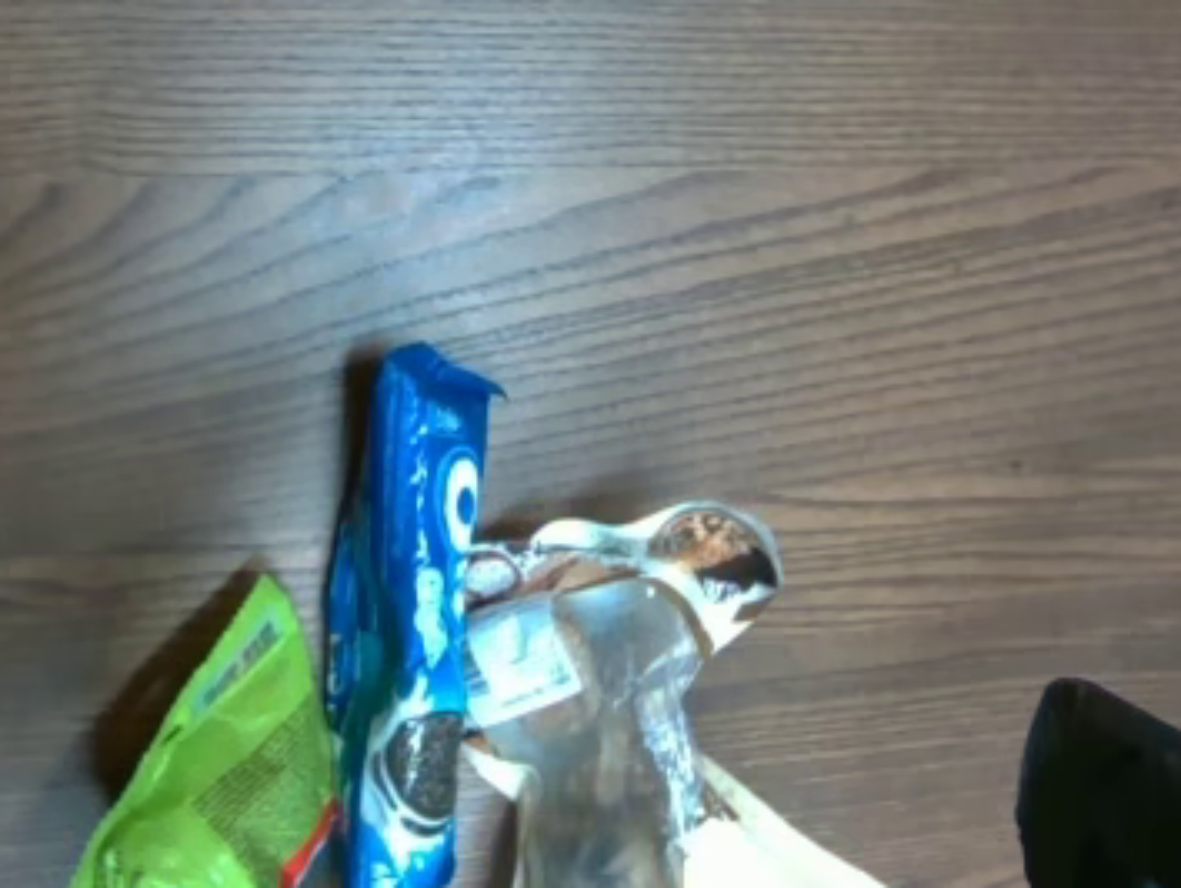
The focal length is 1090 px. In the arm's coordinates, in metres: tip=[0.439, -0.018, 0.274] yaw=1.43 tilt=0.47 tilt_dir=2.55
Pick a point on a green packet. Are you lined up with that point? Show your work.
Green packet: at (211, 846)
Spot straight below the gripper: (257, 421)
Error right in the image: about -0.016 m
Error up in the image: about -0.114 m
Image right, in the arm's axes = (cos(yaw), sin(yaw)) = (cos(1.43), sin(1.43)) = (0.140, 0.990)
Image up, in the arm's axes = (-sin(yaw), cos(yaw)) = (-0.990, 0.140)
Move = error right * image right + error up * image up = -0.016 * (0.140, 0.990) + (-0.114) * (-0.990, 0.140) = (0.111, -0.032) m
Target = tip + move = (0.439, -0.018) + (0.111, -0.032) = (0.550, -0.050) m
Length of the move = sqrt(0.111^2 + (-0.032)^2) = 0.116 m
Lined up (within 0.02 m)? 0.116 >= 0.02, so no
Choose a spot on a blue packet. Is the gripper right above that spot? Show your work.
Blue packet: at (395, 602)
Spot straight below the gripper: (257, 421)
Error right in the image: about 0.040 m
Error up in the image: about -0.052 m
Image right, in the arm's axes = (cos(yaw), sin(yaw)) = (cos(1.43), sin(1.43)) = (0.140, 0.990)
Image up, in the arm's axes = (-sin(yaw), cos(yaw)) = (-0.990, 0.140)
Move = error right * image right + error up * image up = 0.040 * (0.140, 0.990) + (-0.052) * (-0.990, 0.140) = (0.057, 0.032) m
Target = tip + move = (0.439, -0.018) + (0.057, 0.032) = (0.496, 0.014) m
Length of the move = sqrt(0.057^2 + 0.032^2) = 0.065 m
Lined up (within 0.02 m)? 0.065 >= 0.02, so no
